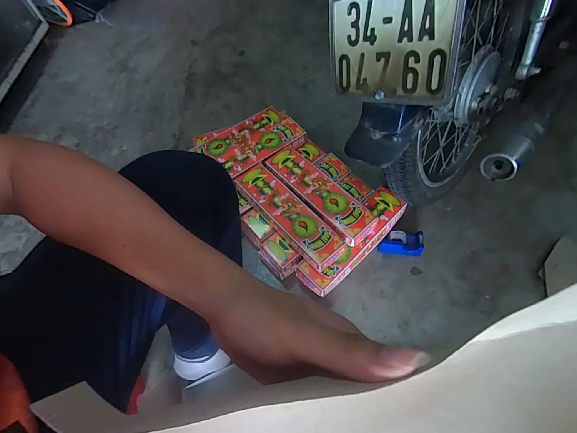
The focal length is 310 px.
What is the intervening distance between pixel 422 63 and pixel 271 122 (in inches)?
22.45

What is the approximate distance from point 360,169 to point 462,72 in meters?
0.35

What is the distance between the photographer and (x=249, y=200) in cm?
76.8

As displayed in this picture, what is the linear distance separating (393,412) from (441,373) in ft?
0.10

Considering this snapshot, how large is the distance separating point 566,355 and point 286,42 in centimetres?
128.0

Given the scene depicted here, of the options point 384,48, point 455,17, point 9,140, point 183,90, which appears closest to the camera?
point 9,140

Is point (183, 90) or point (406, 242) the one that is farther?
point (183, 90)

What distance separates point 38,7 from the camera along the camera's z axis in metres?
1.27

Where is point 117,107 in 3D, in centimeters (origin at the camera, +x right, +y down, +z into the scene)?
(-61.3, -38.9, 109.2)

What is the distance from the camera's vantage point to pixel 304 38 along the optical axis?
133.6 centimetres

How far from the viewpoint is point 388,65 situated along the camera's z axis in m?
0.44

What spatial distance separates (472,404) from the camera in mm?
149

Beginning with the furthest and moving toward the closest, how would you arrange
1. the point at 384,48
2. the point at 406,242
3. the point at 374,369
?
1. the point at 406,242
2. the point at 384,48
3. the point at 374,369

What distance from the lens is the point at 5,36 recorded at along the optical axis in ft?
3.68

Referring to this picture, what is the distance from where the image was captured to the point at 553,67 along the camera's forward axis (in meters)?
0.74

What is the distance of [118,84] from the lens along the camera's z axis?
3.849 feet

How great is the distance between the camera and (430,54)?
390 millimetres

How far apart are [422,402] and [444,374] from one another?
0.02 m

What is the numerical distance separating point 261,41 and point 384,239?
95.8 centimetres

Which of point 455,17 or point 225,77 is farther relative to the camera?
point 225,77

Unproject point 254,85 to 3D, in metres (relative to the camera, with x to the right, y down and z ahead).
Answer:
(-0.124, -0.481, 1.118)

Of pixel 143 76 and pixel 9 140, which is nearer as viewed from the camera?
pixel 9 140

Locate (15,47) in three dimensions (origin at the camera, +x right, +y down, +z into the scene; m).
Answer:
(-0.990, -0.614, 1.106)
